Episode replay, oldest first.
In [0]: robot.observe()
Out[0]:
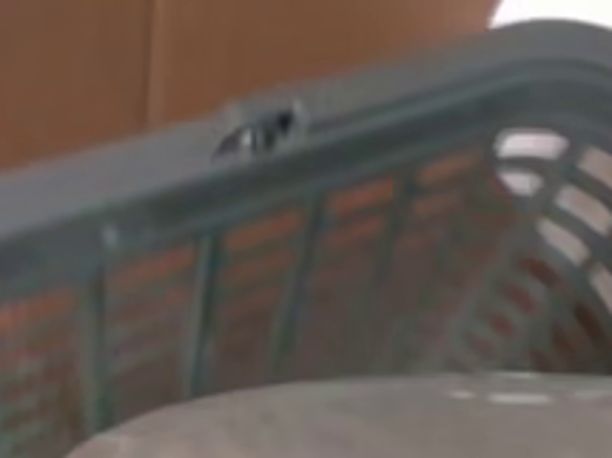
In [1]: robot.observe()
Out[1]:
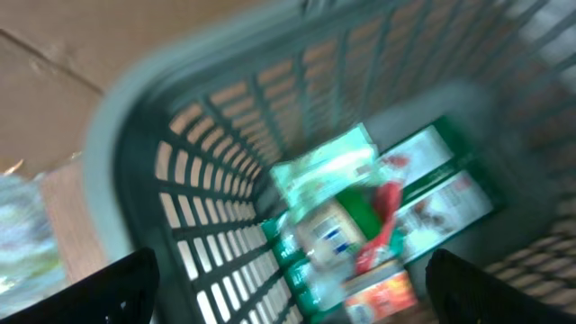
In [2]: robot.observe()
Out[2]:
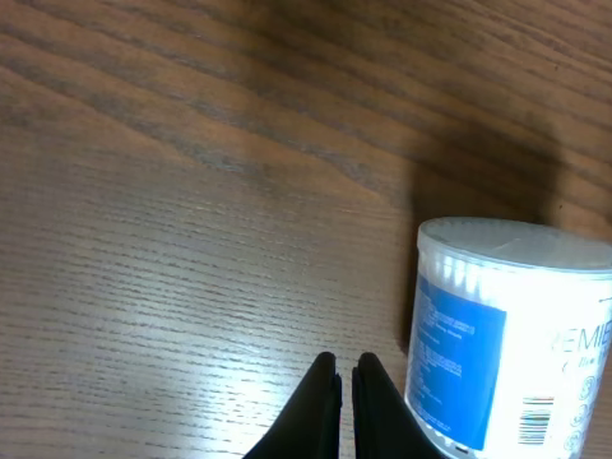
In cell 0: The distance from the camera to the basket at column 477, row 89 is 12.0 inches.
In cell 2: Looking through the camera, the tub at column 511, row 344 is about 5.6 inches away.
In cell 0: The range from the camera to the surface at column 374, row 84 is 11.4 inches.
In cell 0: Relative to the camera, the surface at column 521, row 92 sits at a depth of 12.4 inches.
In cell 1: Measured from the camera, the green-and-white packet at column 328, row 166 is 14.9 inches away.
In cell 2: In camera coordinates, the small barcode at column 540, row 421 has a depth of 5.8 inches.
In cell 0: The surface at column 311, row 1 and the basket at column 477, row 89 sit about 9.1 inches from each other.
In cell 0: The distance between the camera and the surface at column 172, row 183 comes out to 10.3 inches.
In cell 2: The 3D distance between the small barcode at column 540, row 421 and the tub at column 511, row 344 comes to 1.3 inches.
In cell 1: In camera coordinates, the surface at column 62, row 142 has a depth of 18.7 inches.
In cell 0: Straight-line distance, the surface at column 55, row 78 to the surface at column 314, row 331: 7.8 inches.
